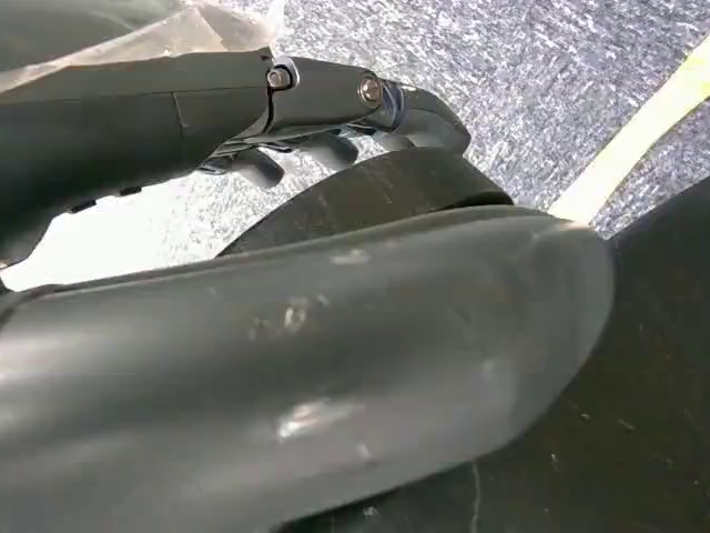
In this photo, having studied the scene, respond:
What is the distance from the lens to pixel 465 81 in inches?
26.09

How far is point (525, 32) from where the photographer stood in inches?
24.31

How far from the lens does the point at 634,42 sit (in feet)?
1.796

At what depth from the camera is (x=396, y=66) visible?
720 mm

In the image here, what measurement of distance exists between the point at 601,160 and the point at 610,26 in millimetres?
153

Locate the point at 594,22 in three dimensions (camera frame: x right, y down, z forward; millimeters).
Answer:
(280, -287, 571)

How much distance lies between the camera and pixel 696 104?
1.678ft

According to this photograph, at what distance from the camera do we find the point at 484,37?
2.124 ft

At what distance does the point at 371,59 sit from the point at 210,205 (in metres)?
0.426

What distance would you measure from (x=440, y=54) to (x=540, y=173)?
0.740 ft

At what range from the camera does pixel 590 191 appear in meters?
0.580

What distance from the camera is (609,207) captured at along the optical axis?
56.6 cm

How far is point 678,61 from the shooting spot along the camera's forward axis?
520mm

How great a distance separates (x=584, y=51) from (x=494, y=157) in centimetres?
15.6

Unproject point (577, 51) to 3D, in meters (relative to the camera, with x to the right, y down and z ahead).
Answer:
(0.266, -0.258, 0.582)

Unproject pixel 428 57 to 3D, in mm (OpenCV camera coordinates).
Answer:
(105, -302, 691)

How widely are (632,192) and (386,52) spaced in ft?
1.317

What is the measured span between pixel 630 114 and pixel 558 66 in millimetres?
107
